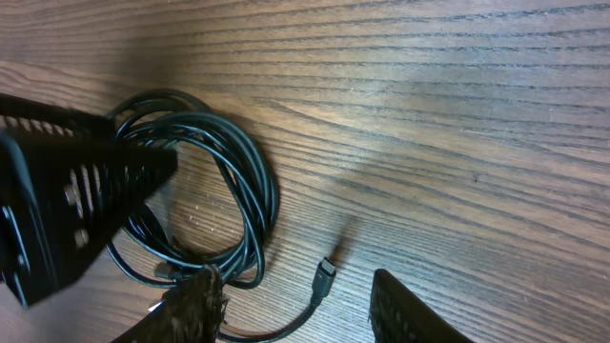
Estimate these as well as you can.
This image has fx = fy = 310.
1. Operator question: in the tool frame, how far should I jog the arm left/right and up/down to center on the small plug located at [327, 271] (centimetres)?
Right: 1.5 cm, down: 6.5 cm
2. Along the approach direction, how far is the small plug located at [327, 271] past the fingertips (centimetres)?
7.6 cm
